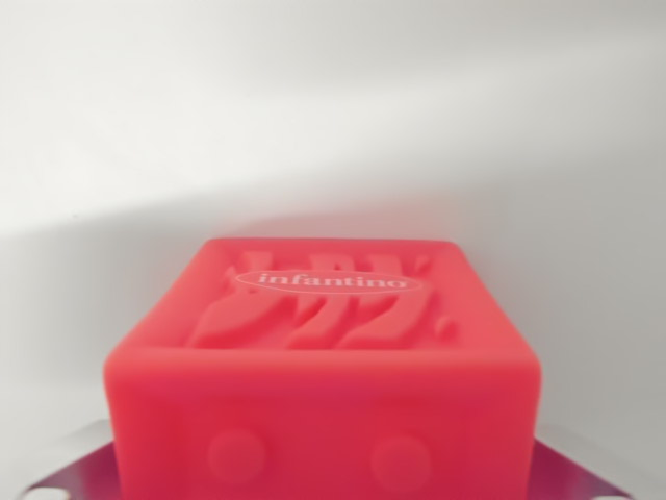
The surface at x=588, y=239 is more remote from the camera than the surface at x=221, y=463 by 4.0 cm.
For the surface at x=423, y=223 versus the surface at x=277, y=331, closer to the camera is the surface at x=277, y=331.
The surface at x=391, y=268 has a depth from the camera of 9.7 cm.
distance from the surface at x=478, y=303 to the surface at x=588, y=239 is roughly 4.2 cm
